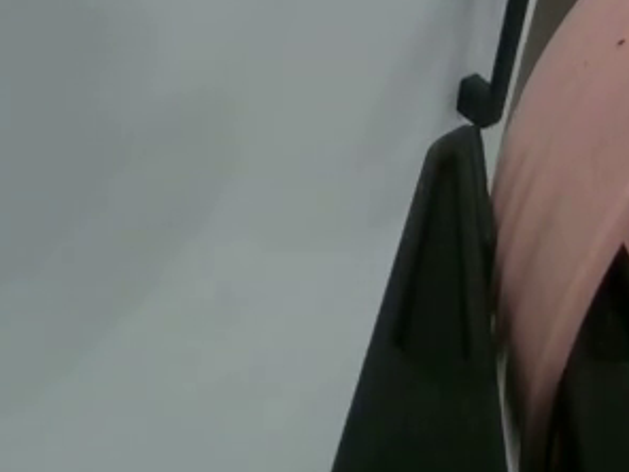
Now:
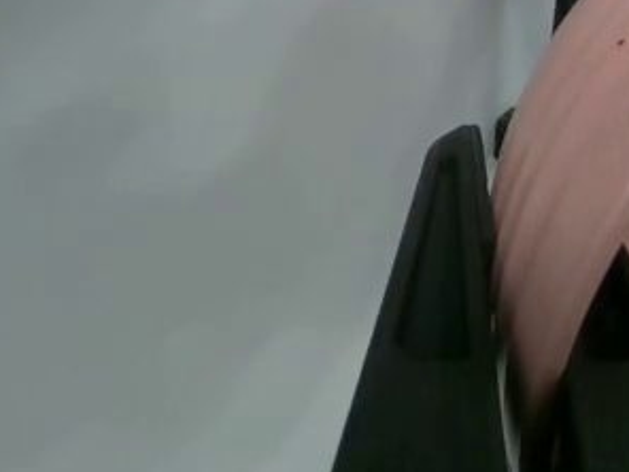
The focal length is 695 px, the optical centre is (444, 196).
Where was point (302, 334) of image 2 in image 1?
[271, 202]
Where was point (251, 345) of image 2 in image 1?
[235, 192]
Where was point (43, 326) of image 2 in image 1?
[120, 114]
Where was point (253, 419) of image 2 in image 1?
[224, 256]
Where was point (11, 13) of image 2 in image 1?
out of view
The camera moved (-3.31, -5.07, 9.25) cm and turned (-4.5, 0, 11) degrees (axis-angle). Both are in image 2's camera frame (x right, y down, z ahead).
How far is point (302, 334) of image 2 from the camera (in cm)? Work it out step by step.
Match in image 1: (271, 202)
Lens distortion: small
Without the rotation = (271, 202) rotated by (4.5, 0, -11) degrees = (270, 181)
Shift in y = 181 - 334 = -153 px
Pixels from centre = 181 - 196 = -15 px
Depth = (focal length * move down - pixels from centre * move ahead) / shift = (695 * (-5.07) - (-15) * 9.25) / (-153) = (-3523.65 - (-138.75)) / (-153) = -3384.9 / (-153) = 22.1 cm
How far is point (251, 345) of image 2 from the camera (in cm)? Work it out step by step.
Match in image 1: (235, 192)
Lens distortion: small
Without the rotation = (235, 192) rotated by (4.5, 0, -11) degrees = (233, 178)
Shift in y = 178 - 345 = -167 px
Pixels from centre = 178 - 196 = -18 px
Depth = (focal length * move down - pixels from centre * move ahead) / shift = (695 * (-5.07) - (-18) * 9.25) / (-167) = (-3523.65 - (-166.5)) / (-167) = -3357.15 / (-167) = 20.1 cm
